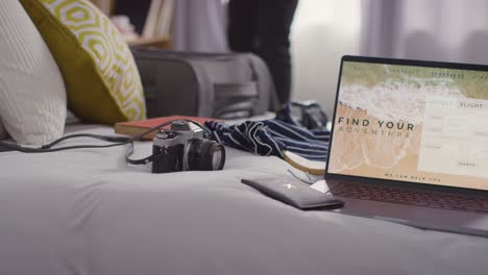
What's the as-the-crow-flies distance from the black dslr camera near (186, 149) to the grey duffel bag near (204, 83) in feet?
Looks like 3 ft.
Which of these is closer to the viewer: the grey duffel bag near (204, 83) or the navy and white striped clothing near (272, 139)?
The nearer one is the navy and white striped clothing.
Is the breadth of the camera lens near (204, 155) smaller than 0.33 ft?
yes
